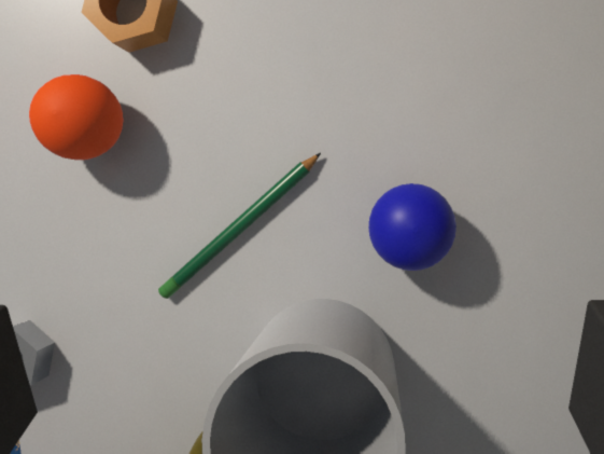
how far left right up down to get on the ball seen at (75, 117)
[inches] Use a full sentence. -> For a straight-on approach to the ball seen at (75, 117), shift the end effector 4.7 in left and 0.0 in up.
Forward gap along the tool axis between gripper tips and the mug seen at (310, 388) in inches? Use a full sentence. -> For the fingertips to be even with the mug seen at (310, 388), the arm must advance 5.8 in.
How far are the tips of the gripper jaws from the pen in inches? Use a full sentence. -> The pen is located 7.7 in from the end effector's fingertips.
